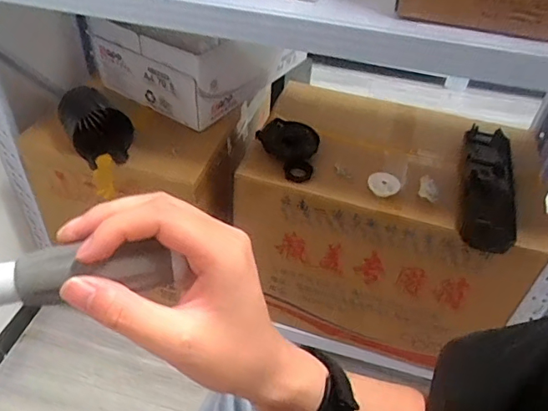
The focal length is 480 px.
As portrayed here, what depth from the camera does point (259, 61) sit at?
117.6 cm

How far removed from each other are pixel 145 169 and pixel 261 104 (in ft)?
1.578

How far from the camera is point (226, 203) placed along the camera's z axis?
1.040 meters

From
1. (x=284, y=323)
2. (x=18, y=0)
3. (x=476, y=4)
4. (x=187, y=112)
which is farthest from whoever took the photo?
(x=284, y=323)

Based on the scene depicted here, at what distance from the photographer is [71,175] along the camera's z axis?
1.033m

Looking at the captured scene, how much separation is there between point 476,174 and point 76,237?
859mm

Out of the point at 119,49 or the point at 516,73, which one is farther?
the point at 119,49

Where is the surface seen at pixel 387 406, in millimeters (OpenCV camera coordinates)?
(85, 152, 368)

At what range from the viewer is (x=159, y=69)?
41.83 inches

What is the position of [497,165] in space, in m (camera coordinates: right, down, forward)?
(0.448, -0.080, 0.985)

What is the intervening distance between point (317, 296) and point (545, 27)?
2.302 feet

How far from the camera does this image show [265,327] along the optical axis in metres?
0.261

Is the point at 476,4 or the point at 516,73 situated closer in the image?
the point at 476,4

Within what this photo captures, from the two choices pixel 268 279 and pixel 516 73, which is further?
pixel 268 279

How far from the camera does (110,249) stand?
0.227 m

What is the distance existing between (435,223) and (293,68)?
0.543m

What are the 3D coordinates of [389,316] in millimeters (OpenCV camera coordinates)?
(253, 242, 1069)

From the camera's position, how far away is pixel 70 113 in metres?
1.047

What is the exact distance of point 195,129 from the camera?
43.34 inches

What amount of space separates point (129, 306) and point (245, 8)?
618 mm

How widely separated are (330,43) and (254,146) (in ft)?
0.952

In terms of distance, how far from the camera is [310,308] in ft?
3.803

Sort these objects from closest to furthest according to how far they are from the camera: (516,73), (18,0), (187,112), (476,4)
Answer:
(476,4) → (516,73) → (18,0) → (187,112)
